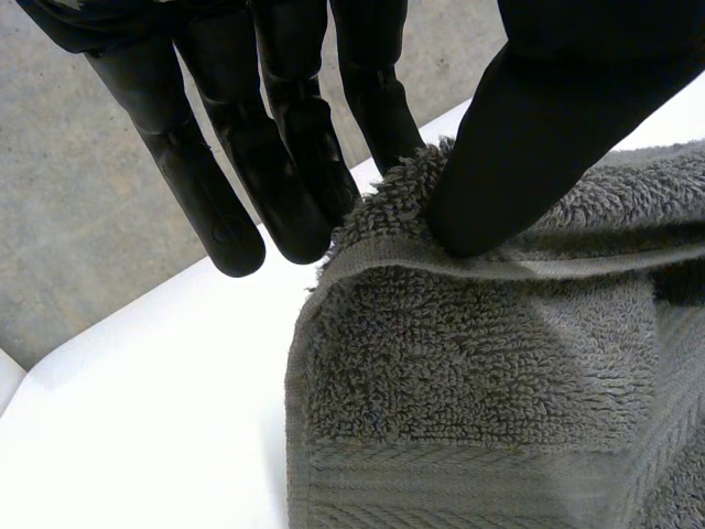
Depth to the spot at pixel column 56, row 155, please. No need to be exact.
Around 21 inches
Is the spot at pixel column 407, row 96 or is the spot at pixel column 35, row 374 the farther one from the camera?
The spot at pixel column 407, row 96
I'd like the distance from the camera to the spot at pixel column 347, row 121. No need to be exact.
Around 27 inches
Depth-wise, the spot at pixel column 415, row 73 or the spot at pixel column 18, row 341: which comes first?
The spot at pixel column 18, row 341
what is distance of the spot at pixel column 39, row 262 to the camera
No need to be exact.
Around 22 inches
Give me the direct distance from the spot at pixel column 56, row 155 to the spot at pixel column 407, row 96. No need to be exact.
Around 20 inches
